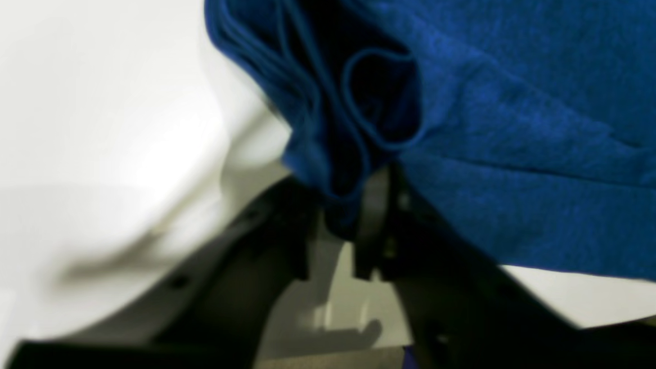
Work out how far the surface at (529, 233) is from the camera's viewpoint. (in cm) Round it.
14 cm

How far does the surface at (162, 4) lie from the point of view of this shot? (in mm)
99 mm

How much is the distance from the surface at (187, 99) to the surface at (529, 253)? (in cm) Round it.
16 cm

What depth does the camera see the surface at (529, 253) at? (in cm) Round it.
14 cm

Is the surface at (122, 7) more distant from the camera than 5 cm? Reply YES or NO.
YES

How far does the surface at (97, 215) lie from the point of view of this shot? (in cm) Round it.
11 cm

